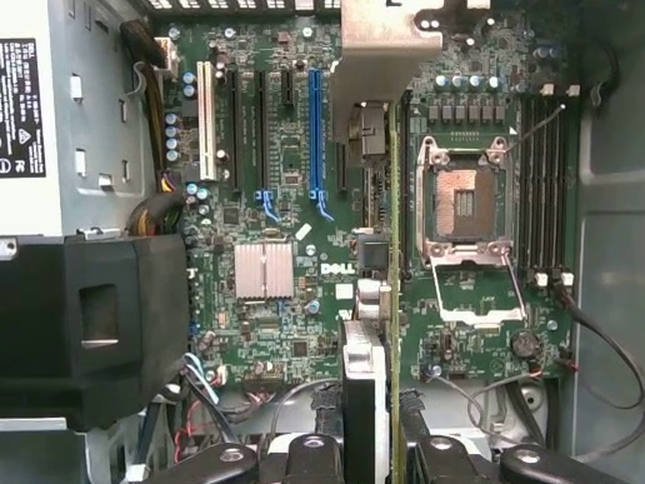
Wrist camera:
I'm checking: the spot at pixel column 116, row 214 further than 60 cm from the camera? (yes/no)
No
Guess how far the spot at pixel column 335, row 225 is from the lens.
Approximately 38.7 cm
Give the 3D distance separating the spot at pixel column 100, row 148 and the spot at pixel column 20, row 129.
Approximately 5.4 cm
